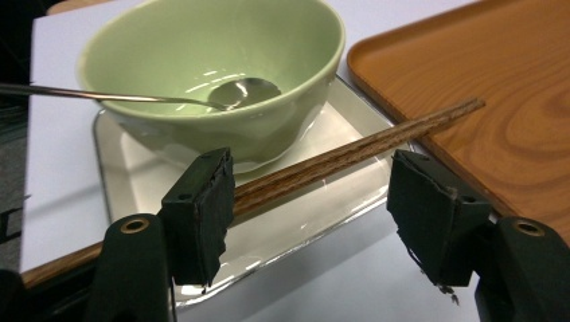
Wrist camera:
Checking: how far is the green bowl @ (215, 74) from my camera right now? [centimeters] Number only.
19.8
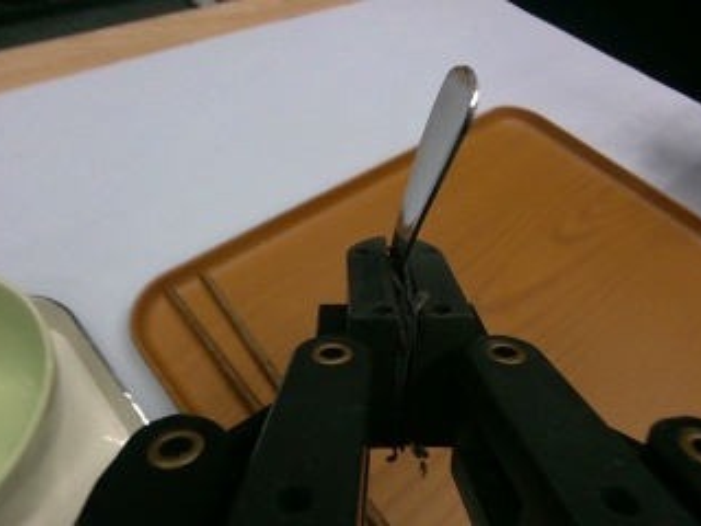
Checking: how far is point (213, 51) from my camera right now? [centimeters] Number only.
43.6
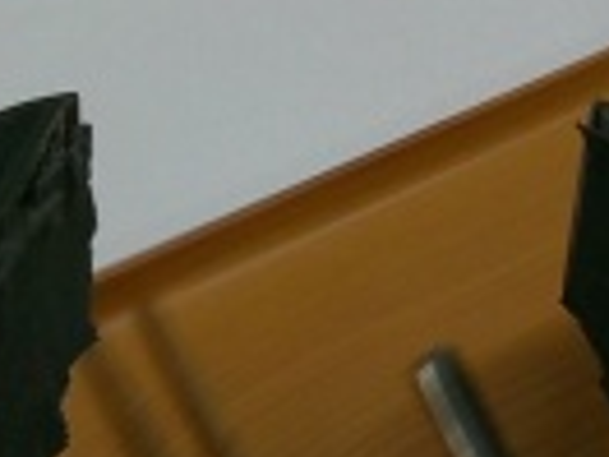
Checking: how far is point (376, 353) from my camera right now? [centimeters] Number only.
23.5
